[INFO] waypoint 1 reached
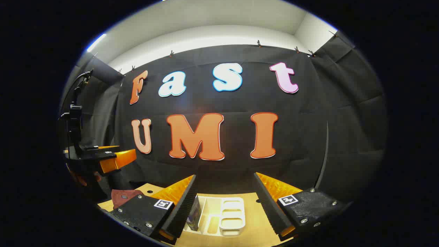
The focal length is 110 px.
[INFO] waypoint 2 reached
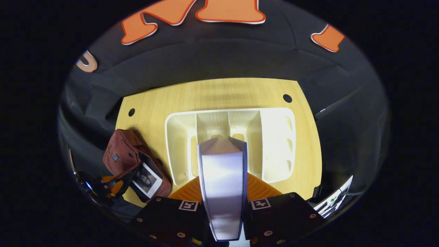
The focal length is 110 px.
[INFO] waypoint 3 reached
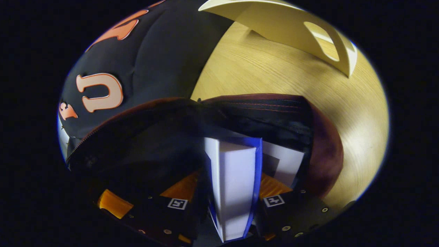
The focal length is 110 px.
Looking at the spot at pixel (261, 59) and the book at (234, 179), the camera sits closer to the book at (234, 179).
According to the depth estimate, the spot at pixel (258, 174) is 7.9 cm from the camera.
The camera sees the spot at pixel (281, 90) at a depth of 17.3 cm.
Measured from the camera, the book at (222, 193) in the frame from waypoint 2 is 6.7 cm away.
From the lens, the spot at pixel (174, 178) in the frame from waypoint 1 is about 65.2 cm away.
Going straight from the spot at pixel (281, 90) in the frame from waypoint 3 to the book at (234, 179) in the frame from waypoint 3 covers 18.4 cm.
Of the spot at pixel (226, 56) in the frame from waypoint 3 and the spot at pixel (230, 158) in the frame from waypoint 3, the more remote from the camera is the spot at pixel (226, 56) in the frame from waypoint 3.
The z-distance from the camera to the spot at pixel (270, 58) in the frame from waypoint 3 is 18.4 cm.
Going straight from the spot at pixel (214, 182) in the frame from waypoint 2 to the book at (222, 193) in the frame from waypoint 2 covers 1.3 cm.
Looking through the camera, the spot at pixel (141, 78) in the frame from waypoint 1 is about 75.4 cm away.
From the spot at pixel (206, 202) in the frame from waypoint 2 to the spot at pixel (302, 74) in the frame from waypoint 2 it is 60.1 cm.
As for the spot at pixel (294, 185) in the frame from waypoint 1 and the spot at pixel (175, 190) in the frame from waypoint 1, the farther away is the spot at pixel (294, 185) in the frame from waypoint 1.
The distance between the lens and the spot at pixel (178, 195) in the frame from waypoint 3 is 6.8 cm.
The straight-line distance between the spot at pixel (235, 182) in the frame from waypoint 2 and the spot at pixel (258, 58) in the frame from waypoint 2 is 38.8 cm.
